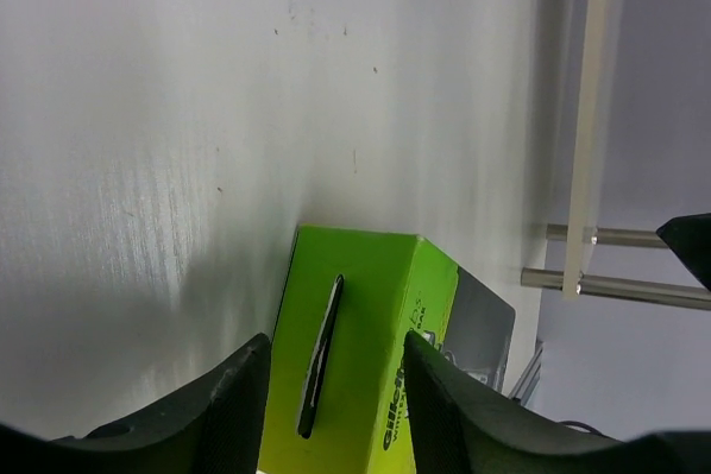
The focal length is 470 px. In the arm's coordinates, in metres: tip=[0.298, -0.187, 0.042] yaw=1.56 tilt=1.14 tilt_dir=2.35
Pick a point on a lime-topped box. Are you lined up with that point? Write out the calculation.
Lime-topped box: at (360, 288)
Where the gripper would land if lowered straight down: (319, 340)
Gap right in the picture ≈ 0.022 m
Gap up in the picture ≈ 0.014 m
Picture right, in the arm's axes = (cos(yaw), sin(yaw)) = (cos(1.56), sin(1.56)) = (0.011, 1.000)
Picture up, in the arm's axes = (-sin(yaw), cos(yaw)) = (-1.000, 0.011)
Move = gap right × picture right + gap up × picture up = 0.022 × (0.011, 1.000) + 0.014 × (-1.000, 0.011) = (-0.014, 0.022) m
Goal = tip + move = (0.298, -0.187) + (-0.014, 0.022) = (0.284, -0.165) m
Length of the move = √((-0.014)² + 0.022²) = 0.026 m
Lined up (within 0.02 m)? 0.026 ≥ 0.02, so no
